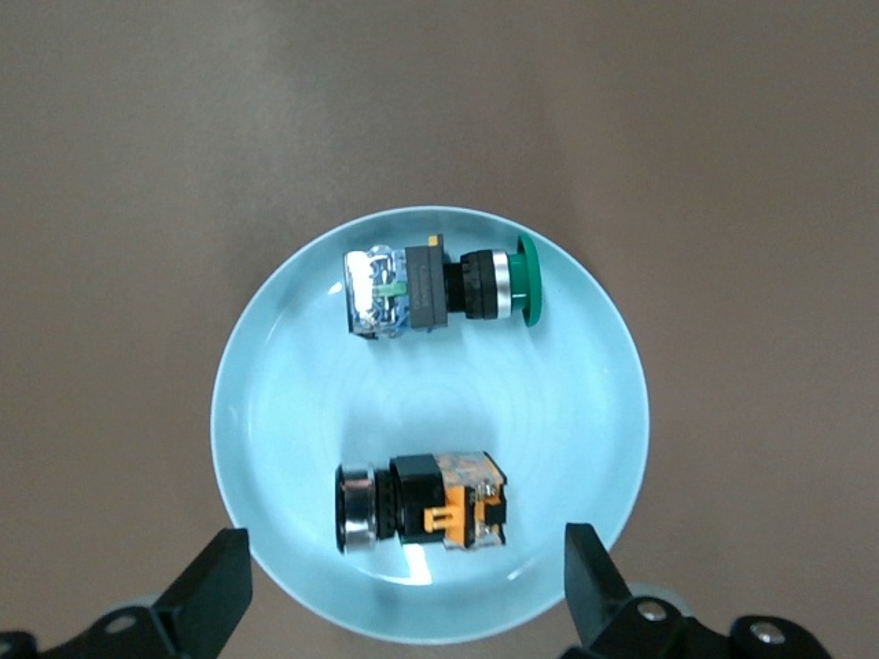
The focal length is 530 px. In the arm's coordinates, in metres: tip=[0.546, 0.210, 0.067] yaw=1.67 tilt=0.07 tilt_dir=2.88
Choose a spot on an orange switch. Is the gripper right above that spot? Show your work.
Orange switch: pixel (426, 503)
Going straight down, the gripper lands at: (414, 495)
Error right in the picture ≈ 0.005 m
Error up in the picture ≈ -0.003 m
Picture right, in the arm's axes = (cos(yaw), sin(yaw)) = (cos(1.67), sin(1.67)) = (-0.099, 0.995)
Picture up, in the arm's axes = (-sin(yaw), cos(yaw)) = (-0.995, -0.099)
Move = error right · picture right + error up · picture up = 0.005 · (-0.099, 0.995) + (-0.003) · (-0.995, -0.099) = (0.002, 0.005) m
New position = tip + move = (0.546, 0.210) + (0.002, 0.005) = (0.548, 0.215) m
Length of the move = √(0.002² + 0.005²) = 0.005 m
Lined up (within 0.02 m)? 0.005 < 0.02, so yes
